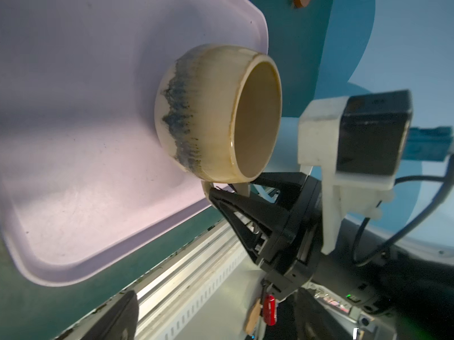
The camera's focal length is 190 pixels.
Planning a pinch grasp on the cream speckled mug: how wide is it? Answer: Around 0.110 m
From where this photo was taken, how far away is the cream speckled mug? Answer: Around 0.118 m
